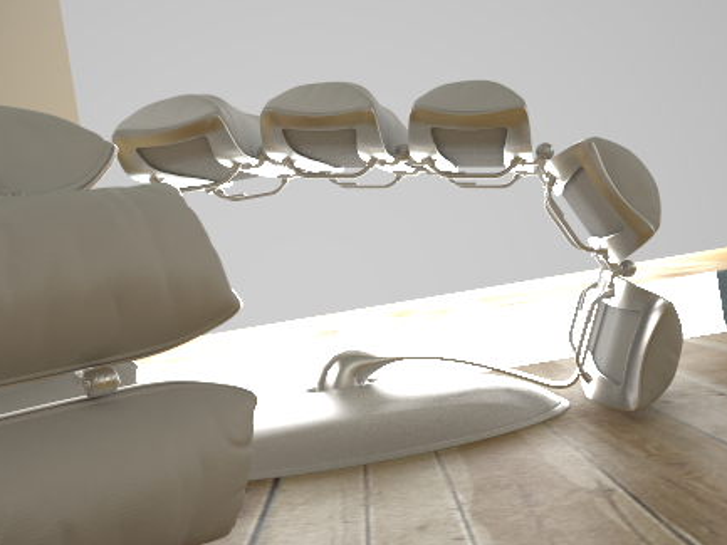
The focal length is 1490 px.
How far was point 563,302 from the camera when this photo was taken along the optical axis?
4.53 metres

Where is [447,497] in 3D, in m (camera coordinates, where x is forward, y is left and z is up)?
(1.29, -0.07, -0.19)

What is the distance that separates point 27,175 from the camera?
1162 millimetres

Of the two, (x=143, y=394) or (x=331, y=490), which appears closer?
(x=143, y=394)

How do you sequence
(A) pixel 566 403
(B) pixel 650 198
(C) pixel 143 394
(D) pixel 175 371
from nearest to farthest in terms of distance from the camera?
1. (C) pixel 143 394
2. (B) pixel 650 198
3. (A) pixel 566 403
4. (D) pixel 175 371

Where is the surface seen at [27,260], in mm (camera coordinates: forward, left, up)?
(991, 225, 8)

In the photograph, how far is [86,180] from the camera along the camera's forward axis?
3.97 ft

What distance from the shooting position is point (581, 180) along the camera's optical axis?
5.17ft

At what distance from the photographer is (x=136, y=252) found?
107 centimetres

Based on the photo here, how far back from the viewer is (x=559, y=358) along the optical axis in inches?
99.5

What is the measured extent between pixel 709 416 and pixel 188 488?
644mm

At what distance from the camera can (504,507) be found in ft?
3.91

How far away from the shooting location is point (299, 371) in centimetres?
334

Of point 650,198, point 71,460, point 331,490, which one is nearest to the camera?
point 71,460

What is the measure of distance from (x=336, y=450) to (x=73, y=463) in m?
0.63

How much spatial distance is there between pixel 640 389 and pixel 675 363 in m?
0.06

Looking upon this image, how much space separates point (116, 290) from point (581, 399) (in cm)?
93

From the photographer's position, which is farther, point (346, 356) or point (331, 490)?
point (346, 356)

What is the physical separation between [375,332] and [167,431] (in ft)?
11.6

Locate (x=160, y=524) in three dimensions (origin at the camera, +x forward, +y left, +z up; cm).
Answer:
(106, 14, -18)

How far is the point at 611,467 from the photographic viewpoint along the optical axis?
4.27ft

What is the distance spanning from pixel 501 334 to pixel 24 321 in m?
2.53
